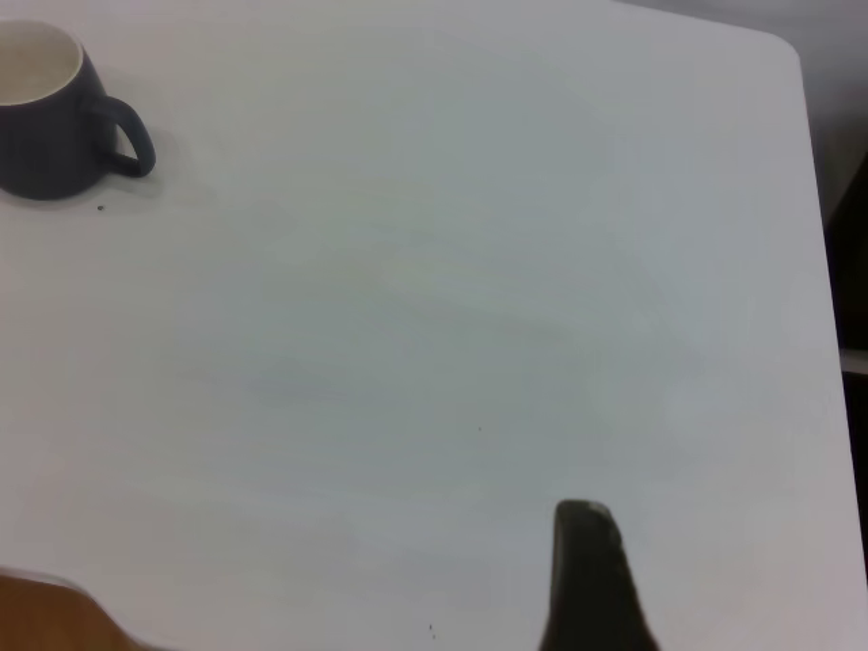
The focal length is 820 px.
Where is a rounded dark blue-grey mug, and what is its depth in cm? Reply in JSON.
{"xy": [58, 118], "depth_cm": 51.0}
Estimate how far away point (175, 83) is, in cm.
63.4
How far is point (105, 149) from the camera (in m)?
0.56
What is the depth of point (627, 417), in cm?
52.8
